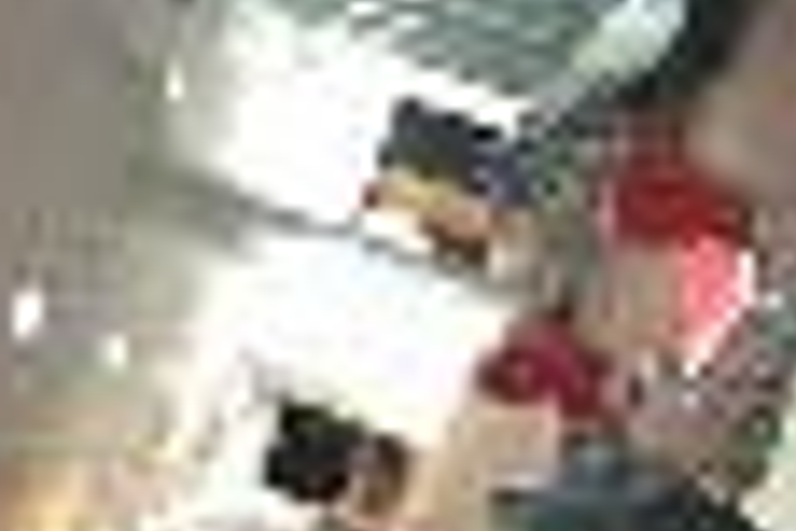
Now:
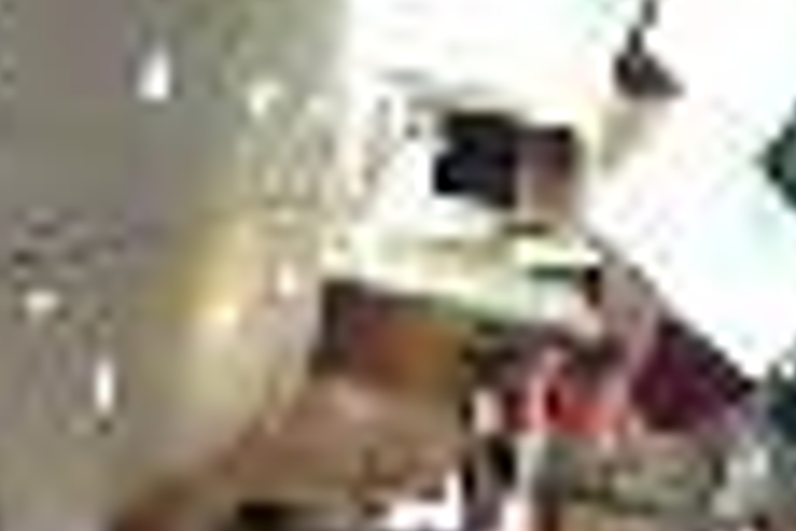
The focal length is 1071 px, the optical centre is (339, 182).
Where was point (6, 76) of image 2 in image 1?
out of view
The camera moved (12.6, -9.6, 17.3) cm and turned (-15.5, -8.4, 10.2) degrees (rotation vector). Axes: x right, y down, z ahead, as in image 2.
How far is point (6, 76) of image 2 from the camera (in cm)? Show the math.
Match in image 1: out of view, so can't triangulate
Depth by eye ≈ 389.9 cm
